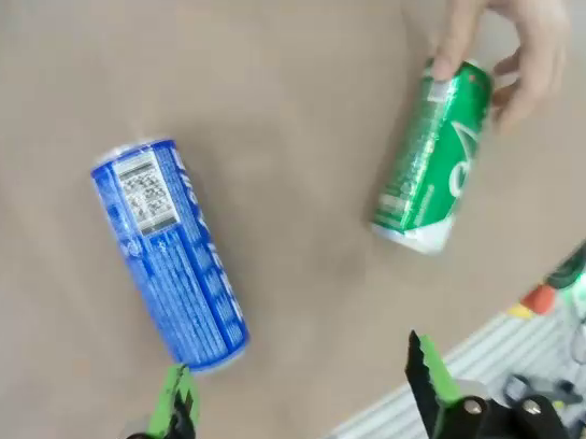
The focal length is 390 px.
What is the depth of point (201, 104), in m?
0.234
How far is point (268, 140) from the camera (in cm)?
24.8
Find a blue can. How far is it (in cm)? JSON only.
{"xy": [144, 186], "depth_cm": 19.0}
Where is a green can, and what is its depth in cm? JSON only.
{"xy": [419, 197], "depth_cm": 22.4}
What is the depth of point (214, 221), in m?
0.252
